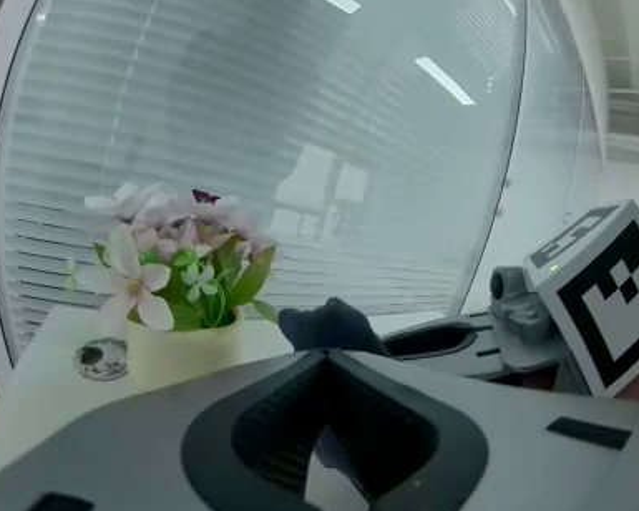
<question>depth from camera for the spot at pixel <121, 83>
I need it in m. Round it.</question>
<answer>0.22 meters</answer>
<question>Which of these is closer to the viewer: the cloth located at <334, 322> or the spot at pixel <354, 93>?</question>
<answer>the cloth located at <334, 322></answer>
<question>Determine the additional camera distance of the spot at pixel <497, 143> over the spot at pixel <155, 372>. I need it in m. Round it.</question>
<answer>0.38 meters</answer>
<question>the depth at the spot at pixel <384, 269>? I need it in m. Round it.</question>
<answer>0.53 meters</answer>
<question>How far away from the viewer does the spot at pixel <362, 385> sit? I need it in m. Round it.</question>
<answer>0.08 meters</answer>
